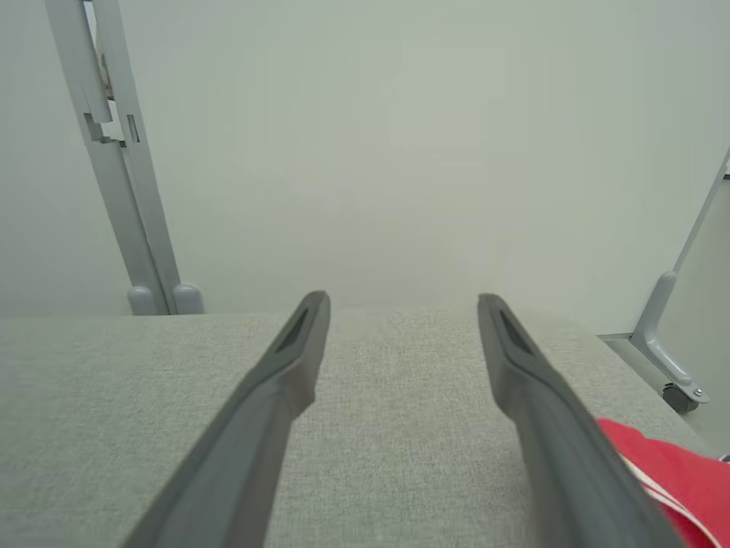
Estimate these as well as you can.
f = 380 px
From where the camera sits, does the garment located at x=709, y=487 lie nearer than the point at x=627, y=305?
yes
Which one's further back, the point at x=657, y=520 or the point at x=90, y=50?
the point at x=90, y=50
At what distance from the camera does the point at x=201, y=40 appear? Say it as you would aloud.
four hundred seventy-seven millimetres
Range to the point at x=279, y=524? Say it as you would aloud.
one hundred ninety-two millimetres
